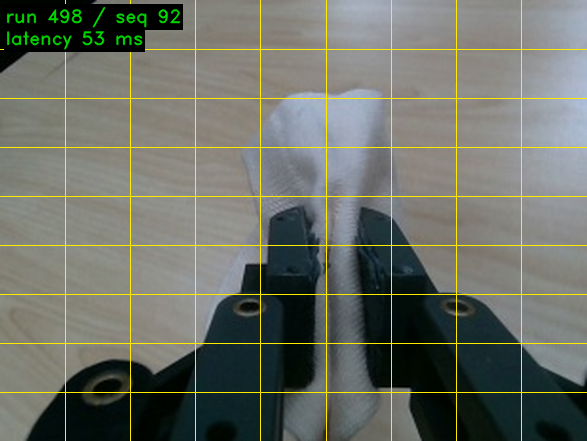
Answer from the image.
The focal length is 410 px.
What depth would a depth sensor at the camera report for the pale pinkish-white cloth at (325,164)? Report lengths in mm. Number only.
116
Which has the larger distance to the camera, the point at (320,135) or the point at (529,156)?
point at (529,156)
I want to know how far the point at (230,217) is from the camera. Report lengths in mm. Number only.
232
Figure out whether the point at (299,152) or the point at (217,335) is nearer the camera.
point at (217,335)
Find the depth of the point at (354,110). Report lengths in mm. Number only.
136
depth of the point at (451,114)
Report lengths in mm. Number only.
244
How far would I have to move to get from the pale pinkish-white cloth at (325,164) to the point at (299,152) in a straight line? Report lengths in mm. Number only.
12
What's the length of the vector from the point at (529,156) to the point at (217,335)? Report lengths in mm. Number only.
206
